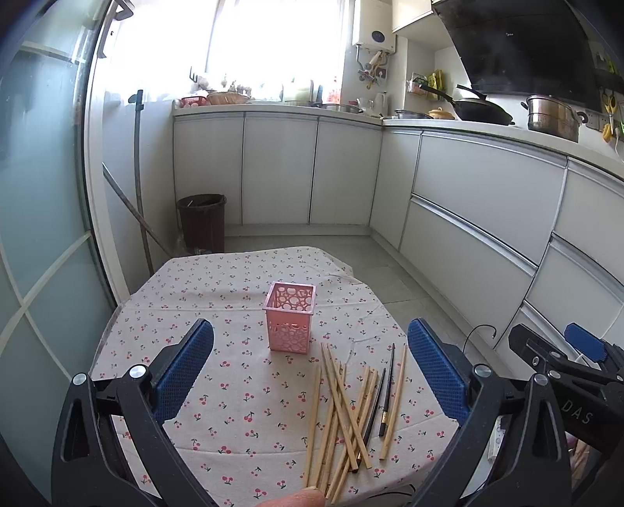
Seen from the camera, pixel (396, 252) lies at a depth of 51 inches.
Seen from the camera, pixel (176, 215) lies at a depth of 48 inches.
Seen from the camera, pixel (488, 396) lies at a depth of 2 inches.
Seen from the camera, pixel (384, 402) lies at a depth of 12 inches.
Seen from the camera, pixel (474, 327) lies at a depth of 28 inches.
Seen from the camera, pixel (228, 68) lies at a depth of 54 inches.
Pixel (476, 88) and pixel (396, 252) sit about 47 inches from each other.
The actual distance between pixel (384, 402) and pixel (474, 327) is close to 25 inches.
